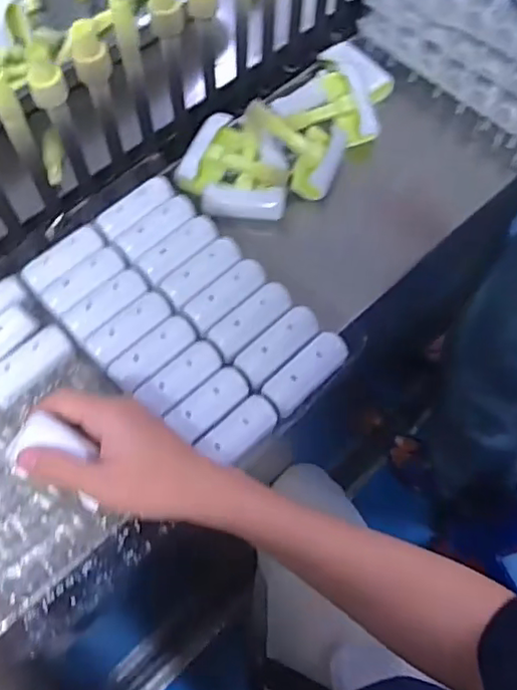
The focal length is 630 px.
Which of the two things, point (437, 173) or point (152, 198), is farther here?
point (437, 173)

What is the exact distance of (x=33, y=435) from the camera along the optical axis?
41.6 centimetres

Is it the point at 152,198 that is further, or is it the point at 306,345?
the point at 152,198

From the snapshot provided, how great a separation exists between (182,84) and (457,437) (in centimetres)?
71.5

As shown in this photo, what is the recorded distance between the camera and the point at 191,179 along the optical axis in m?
0.599

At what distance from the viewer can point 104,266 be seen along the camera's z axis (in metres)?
0.547

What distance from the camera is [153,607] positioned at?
117.3cm

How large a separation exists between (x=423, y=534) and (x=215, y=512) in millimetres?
957

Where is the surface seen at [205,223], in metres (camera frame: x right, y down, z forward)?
(-0.049, -0.109, 0.568)

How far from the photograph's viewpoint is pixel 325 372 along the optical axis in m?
0.510

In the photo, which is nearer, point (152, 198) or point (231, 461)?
point (231, 461)

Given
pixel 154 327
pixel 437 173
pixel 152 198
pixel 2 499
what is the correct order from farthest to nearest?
pixel 437 173
pixel 152 198
pixel 154 327
pixel 2 499

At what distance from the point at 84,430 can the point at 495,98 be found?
498mm

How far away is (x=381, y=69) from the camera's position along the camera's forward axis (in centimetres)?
67.8

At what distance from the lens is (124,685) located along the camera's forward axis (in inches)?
44.15

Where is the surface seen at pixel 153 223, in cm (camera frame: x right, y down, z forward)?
(-9.6, -10.9, 56.8)

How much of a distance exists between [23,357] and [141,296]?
10.8 centimetres

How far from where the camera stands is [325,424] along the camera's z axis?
1294 mm

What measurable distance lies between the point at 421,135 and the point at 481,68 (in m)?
0.099

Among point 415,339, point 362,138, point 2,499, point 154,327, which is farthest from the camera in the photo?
point 415,339

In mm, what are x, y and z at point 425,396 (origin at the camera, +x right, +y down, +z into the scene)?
(337, 105, 1294)

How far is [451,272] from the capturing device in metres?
1.096

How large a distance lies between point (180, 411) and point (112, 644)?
836 mm
